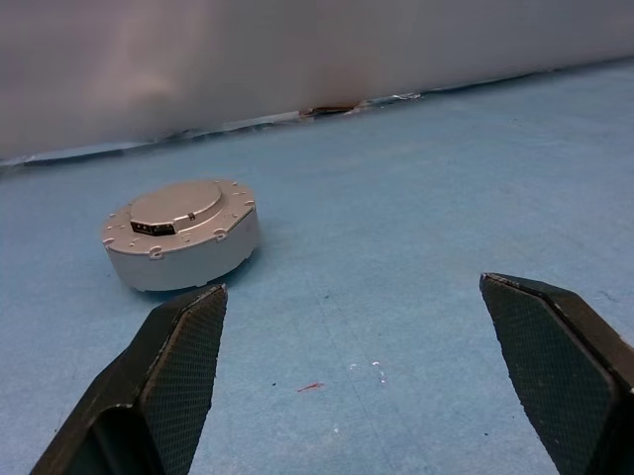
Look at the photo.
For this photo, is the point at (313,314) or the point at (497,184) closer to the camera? point at (313,314)
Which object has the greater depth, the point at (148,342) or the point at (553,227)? point at (553,227)
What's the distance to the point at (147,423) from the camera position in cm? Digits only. 6.1
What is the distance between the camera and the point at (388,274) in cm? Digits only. 28.2
